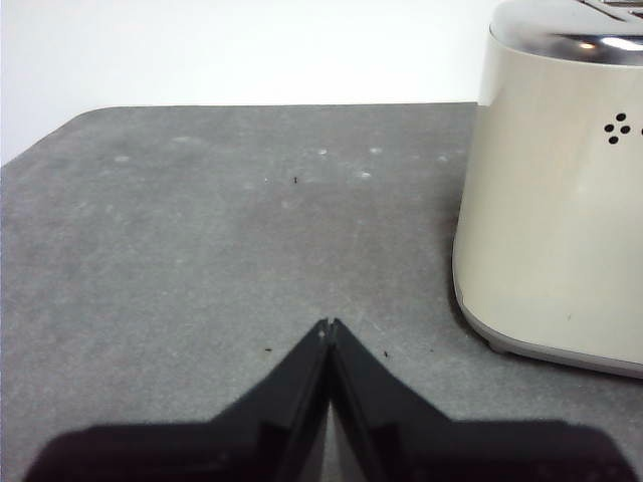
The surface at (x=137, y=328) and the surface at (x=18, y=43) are 60.1 centimetres apart.
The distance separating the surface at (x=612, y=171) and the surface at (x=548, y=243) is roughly 4.3 centimetres.
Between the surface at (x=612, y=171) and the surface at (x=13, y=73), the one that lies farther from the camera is the surface at (x=13, y=73).
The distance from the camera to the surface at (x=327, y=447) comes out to 22.5 centimetres.
